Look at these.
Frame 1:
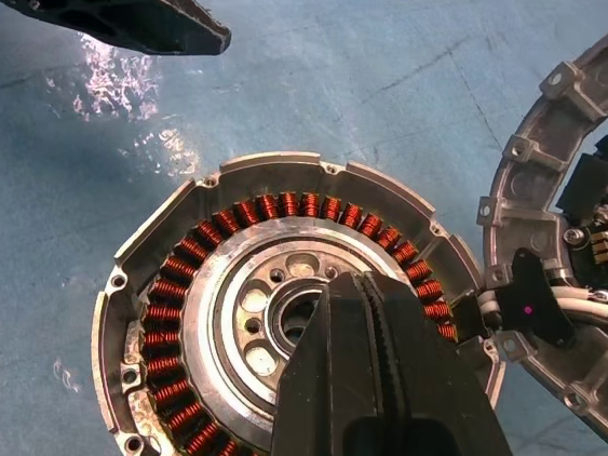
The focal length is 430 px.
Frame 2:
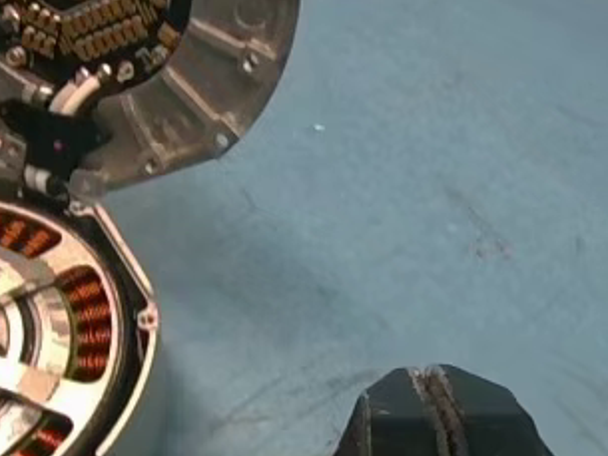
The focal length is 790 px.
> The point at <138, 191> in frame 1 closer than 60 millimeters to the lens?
No
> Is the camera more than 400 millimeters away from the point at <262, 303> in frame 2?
No
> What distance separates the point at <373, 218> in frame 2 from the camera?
Roughly 227 millimeters
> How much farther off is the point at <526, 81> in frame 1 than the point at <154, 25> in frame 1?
Roughly 84 millimeters
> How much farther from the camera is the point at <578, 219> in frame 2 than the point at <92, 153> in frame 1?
83 millimeters
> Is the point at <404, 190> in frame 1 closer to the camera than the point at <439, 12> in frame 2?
Yes
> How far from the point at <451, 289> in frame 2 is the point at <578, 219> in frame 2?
Roughly 52 millimeters
